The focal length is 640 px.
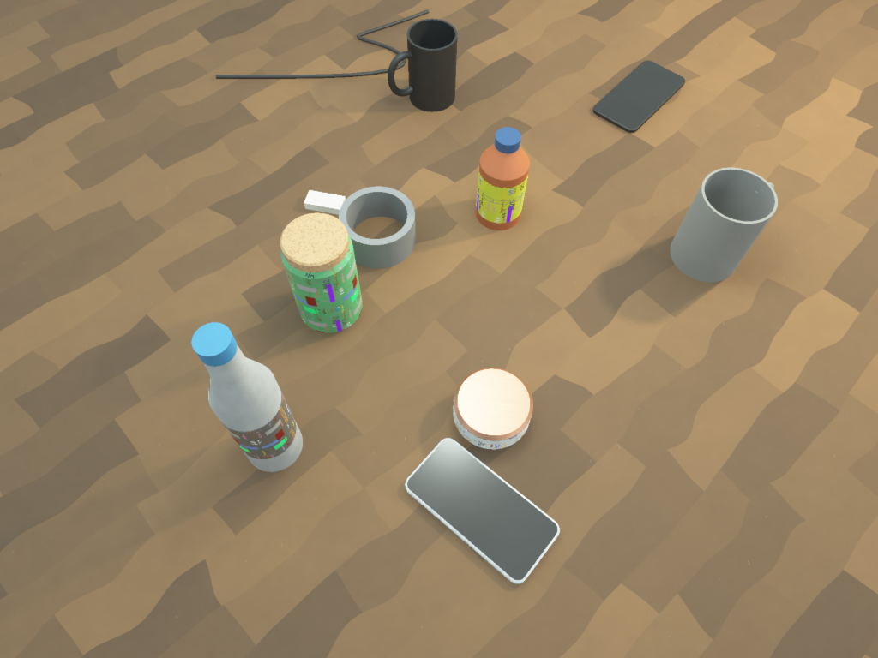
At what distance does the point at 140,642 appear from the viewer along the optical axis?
596mm

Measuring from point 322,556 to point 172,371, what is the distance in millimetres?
278

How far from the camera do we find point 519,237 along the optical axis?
0.841 metres

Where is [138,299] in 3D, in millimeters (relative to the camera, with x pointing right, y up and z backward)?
(-367, 36, -787)

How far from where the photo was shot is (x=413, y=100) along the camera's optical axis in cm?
95.8

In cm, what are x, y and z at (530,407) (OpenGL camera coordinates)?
(9.7, -8.3, -68.2)

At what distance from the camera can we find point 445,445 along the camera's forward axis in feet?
2.254

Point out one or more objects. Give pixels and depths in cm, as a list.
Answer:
- block (323, 202): 85.3 cm

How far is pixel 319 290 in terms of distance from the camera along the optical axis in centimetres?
68.2

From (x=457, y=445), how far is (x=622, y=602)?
220 mm

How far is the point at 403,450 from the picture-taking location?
692mm

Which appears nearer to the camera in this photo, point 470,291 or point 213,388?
point 213,388

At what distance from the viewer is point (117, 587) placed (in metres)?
0.620

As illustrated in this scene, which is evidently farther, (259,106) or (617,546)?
(259,106)

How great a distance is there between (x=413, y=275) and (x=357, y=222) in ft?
0.362

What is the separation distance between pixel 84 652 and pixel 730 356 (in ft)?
2.412

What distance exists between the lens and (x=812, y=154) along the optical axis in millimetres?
922

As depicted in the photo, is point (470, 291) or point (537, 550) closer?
point (537, 550)
